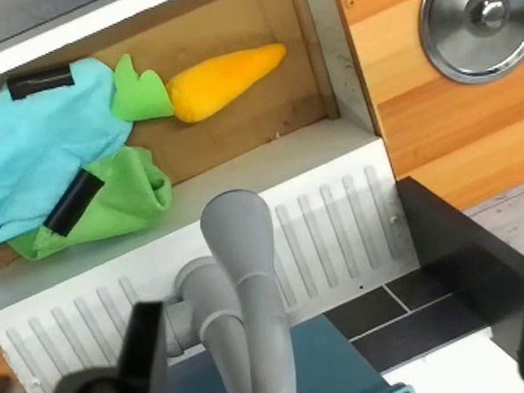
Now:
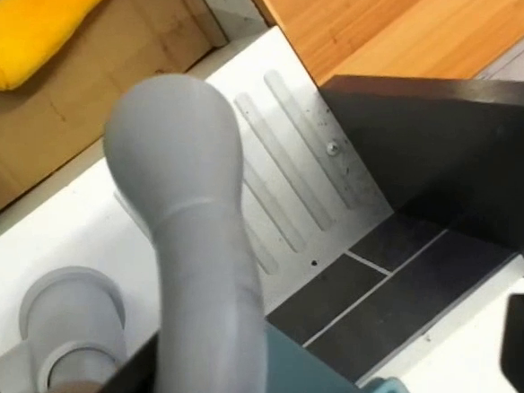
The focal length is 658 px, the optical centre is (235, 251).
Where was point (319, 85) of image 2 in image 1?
[397, 180]
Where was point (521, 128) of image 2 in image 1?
[503, 274]
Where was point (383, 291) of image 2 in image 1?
[402, 322]
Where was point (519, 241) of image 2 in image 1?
[490, 319]
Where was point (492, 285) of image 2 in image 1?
[469, 339]
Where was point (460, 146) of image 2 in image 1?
[472, 262]
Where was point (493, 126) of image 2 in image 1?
[490, 265]
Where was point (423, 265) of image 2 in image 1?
[430, 314]
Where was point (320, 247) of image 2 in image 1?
[368, 278]
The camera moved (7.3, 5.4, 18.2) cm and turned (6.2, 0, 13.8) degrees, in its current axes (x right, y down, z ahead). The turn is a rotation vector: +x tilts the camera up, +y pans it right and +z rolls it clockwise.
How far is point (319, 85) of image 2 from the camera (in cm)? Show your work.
In image 1: (397, 180)
Lens distortion: small
Without the rotation = (397, 180) rotated by (-6.2, 0, -13.8) degrees = (383, 215)
Disparity in y = 215 - 85 = 130 px
Pixels from centre = 215 - 251 = -36 px
Depth = (focal length · move down - pixels from centre · move ahead) / disparity = (658 · 5.4 - (-36) · 18.2) / 130 = (3553.2 - (-655.2)) / 130 = 4208.4 / 130 = 32.4 cm
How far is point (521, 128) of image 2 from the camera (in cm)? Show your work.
In image 1: (503, 274)
Lens distortion: small
Without the rotation = (503, 274) rotated by (-6.2, 0, -13.8) degrees = (510, 280)
Disparity in y = 280 - 128 = 152 px
Pixels from centre = 280 - 251 = 29 px
Depth = (focal length · move down - pixels from centre · move ahead) / disparity = (658 · 5.4 - 29 · 18.2) / 152 = (3553.2 - 527.8) / 152 = 3025.4 / 152 = 19.9 cm
